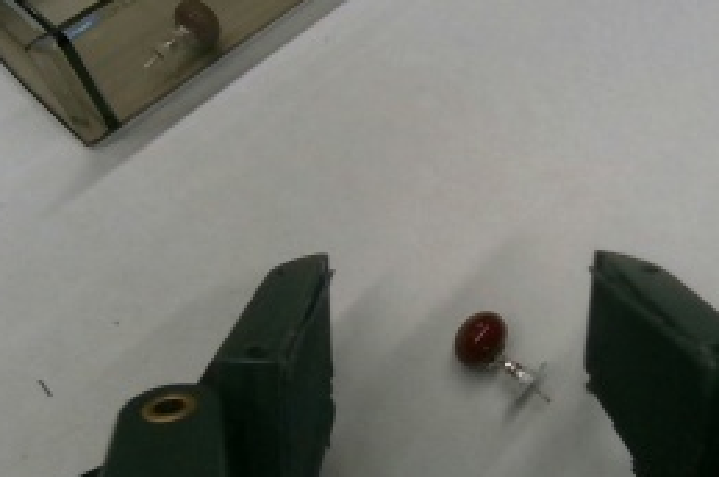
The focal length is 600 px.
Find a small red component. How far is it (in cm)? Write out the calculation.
Position in the image: (481, 339)
Edges: (481, 311), (481, 367)
Size in the image = 367 - 311 = 56 px
Physical size ≈ 1.0 cm
Distance = focal length × physical size / size in the image = 600 × 1.0 / 56 = 10.7 cm
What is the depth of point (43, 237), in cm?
12.5
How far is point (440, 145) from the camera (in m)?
0.14
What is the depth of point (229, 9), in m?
0.14
